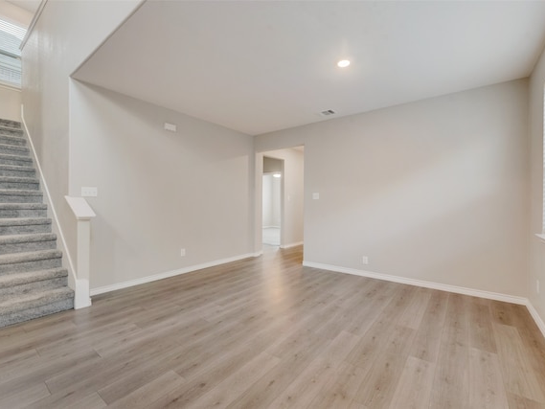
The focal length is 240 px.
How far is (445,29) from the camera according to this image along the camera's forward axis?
6.46 ft

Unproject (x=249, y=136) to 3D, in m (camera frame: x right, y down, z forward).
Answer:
(-0.48, -1.45, 5.22)

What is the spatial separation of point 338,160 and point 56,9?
4.36 metres

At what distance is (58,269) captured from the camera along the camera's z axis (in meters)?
2.91

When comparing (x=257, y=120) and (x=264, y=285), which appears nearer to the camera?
(x=264, y=285)

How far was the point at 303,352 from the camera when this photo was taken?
1902mm

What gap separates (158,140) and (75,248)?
179 cm

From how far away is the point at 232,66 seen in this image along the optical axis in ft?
8.57

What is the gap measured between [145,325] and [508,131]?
4463 mm

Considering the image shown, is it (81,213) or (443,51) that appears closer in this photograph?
(443,51)

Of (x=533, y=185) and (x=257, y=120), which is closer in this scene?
(x=533, y=185)

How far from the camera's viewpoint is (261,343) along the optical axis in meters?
2.03

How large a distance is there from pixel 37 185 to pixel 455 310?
5.66 meters

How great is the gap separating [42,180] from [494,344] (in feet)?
18.2

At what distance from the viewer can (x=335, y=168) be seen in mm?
4144

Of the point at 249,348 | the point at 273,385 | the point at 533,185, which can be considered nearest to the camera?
the point at 273,385

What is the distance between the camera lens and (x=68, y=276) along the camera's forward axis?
2898 mm

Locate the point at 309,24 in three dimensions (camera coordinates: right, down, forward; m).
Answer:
(0.31, -1.46, 1.97)

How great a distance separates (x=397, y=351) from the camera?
1.90 m

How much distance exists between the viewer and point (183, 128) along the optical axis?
13.3ft

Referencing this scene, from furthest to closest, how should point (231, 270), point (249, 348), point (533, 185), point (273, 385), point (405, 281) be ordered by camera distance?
point (231, 270) > point (405, 281) > point (533, 185) > point (249, 348) > point (273, 385)

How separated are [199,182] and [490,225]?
4201 millimetres

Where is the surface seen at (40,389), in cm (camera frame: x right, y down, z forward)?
(-143, 115, 157)
